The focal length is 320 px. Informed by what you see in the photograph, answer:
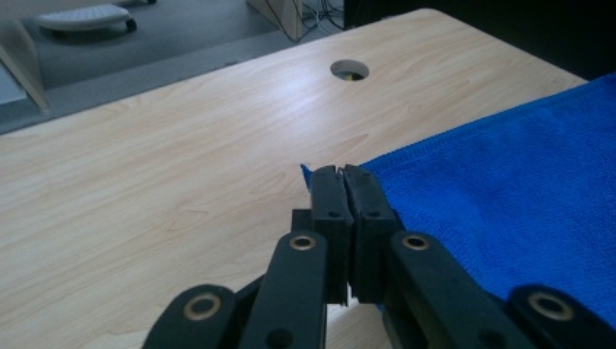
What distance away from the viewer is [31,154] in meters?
0.285

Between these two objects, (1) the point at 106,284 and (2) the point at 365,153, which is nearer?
(1) the point at 106,284

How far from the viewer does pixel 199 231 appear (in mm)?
242

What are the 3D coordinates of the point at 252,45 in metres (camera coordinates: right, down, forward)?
(-0.279, -0.636, 1.555)

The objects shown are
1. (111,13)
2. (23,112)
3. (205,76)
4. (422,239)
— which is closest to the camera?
(422,239)

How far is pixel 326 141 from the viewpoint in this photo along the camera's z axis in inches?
12.27

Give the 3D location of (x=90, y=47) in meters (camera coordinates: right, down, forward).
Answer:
(-1.041, -0.608, 1.494)

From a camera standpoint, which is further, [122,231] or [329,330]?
[122,231]

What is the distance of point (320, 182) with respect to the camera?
4.05 inches

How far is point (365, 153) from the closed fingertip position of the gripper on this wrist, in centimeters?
19.7

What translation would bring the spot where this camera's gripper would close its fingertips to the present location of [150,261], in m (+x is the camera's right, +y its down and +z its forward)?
(-0.123, 0.055, 0.112)

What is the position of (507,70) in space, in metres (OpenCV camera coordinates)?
(0.263, -0.137, 0.412)

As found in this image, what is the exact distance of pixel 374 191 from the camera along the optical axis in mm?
93

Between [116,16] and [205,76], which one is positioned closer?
[205,76]

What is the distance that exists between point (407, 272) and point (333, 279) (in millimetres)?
25

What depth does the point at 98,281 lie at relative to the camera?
0.703 feet

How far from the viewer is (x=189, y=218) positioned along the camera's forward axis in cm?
24.9

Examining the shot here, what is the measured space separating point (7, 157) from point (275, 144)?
0.790 feet

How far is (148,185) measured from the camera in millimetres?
269

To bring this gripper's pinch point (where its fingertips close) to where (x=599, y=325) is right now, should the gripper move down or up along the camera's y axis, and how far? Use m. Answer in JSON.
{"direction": "down", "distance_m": 0.017}

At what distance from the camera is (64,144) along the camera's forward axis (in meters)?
0.296

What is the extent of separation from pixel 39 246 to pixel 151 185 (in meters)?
0.086

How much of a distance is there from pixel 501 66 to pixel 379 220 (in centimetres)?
44.6

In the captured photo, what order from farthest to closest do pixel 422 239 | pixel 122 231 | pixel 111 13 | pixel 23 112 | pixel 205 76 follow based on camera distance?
1. pixel 111 13
2. pixel 23 112
3. pixel 205 76
4. pixel 122 231
5. pixel 422 239

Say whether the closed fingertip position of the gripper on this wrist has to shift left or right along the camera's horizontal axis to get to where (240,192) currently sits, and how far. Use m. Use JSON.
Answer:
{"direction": "left", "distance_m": 0.067}

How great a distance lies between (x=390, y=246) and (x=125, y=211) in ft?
0.801

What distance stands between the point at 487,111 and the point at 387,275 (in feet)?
1.133
